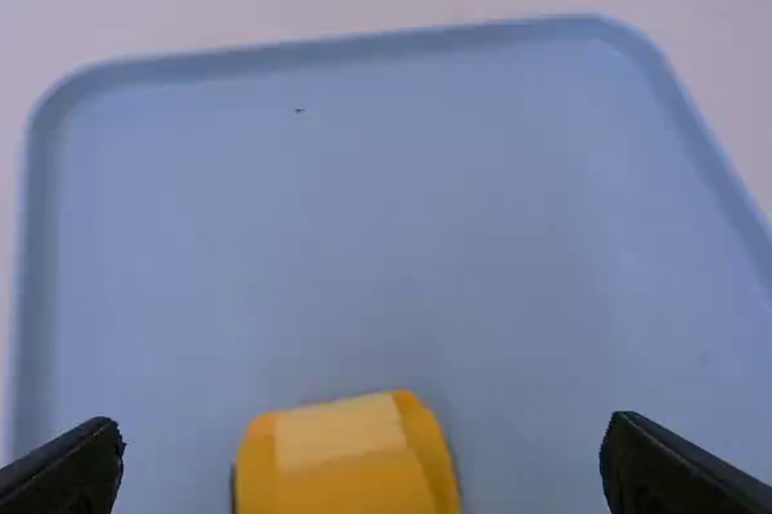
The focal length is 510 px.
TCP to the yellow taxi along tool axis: 1.8 centimetres
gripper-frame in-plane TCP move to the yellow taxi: 0.4 centimetres to the left, then 3.7 centimetres down
